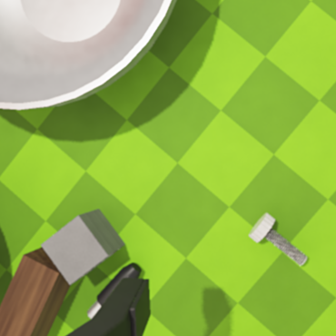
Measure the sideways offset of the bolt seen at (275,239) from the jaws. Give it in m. That's 0.02 meters right.
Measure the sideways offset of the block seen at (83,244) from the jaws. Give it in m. That's 0.10 meters left.
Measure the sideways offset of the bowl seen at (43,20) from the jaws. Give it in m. That's 0.14 meters left.
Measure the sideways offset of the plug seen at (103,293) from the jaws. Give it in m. That's 0.09 meters left.
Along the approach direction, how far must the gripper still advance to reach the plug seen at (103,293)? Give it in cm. Around 9 centimeters forward.
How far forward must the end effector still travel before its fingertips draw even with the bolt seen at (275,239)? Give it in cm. The bolt seen at (275,239) is 9 centimeters ahead.
